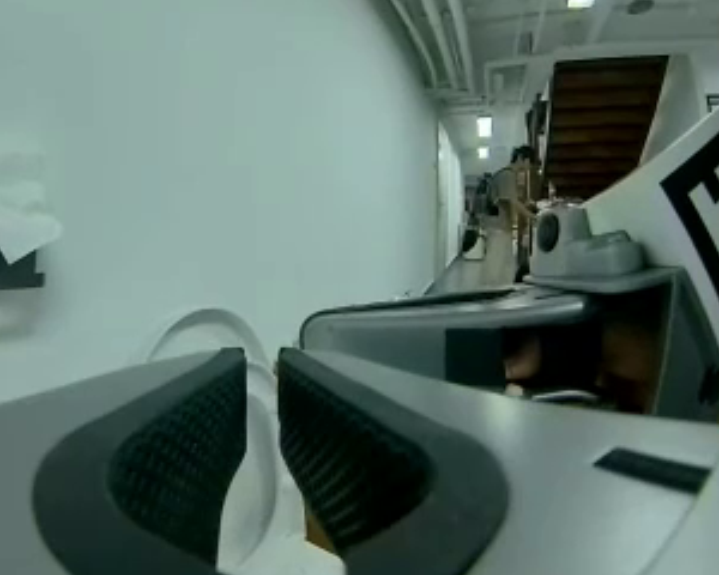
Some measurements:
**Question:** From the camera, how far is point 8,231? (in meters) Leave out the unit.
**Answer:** 0.310

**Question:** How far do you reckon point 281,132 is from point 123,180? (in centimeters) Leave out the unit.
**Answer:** 61.8

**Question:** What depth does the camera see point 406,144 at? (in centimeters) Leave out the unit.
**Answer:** 274.9

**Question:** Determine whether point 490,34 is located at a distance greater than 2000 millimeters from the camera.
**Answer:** yes

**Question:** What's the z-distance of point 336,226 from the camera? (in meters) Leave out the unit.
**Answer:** 1.573

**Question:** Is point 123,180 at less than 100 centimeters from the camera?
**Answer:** yes

